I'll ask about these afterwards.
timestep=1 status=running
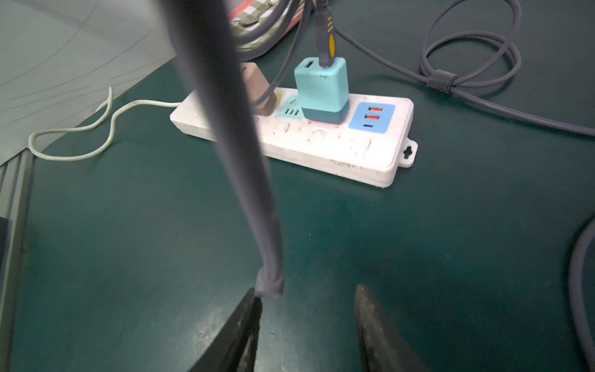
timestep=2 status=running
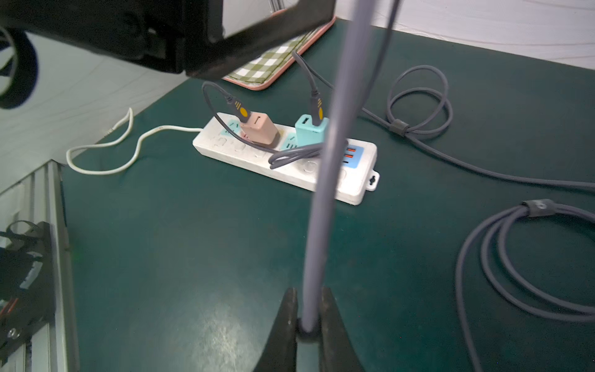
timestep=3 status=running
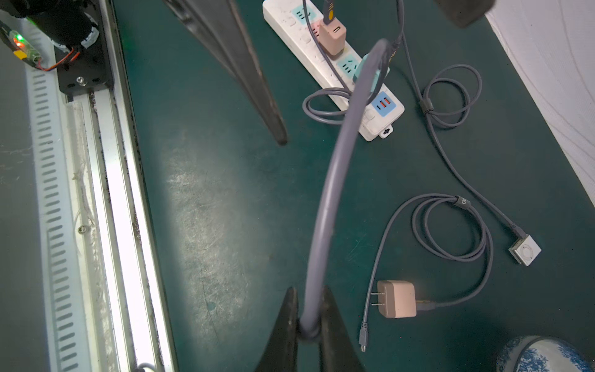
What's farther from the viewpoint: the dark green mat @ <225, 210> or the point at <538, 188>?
the point at <538, 188>

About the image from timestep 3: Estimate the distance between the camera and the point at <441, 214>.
approximately 35.4 centimeters

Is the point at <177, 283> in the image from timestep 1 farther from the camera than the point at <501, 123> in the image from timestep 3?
no

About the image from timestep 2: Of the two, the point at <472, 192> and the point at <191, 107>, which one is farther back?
the point at <191, 107>

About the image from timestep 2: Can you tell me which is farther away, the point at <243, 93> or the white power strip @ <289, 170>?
the point at <243, 93>

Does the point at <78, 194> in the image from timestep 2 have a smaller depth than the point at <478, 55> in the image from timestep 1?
no

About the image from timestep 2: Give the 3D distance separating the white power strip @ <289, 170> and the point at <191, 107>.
approximately 35.5 centimeters

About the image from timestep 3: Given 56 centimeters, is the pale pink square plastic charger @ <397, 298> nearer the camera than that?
yes

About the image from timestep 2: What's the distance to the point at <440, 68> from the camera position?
approximately 38.2 centimeters

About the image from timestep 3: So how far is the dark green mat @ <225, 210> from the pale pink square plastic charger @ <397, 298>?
approximately 27.2 centimeters

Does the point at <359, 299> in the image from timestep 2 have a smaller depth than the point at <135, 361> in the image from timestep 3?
yes

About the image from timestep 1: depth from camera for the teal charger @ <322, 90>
approximately 18.0 centimeters

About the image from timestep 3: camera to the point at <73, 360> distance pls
approximately 25.6 centimeters

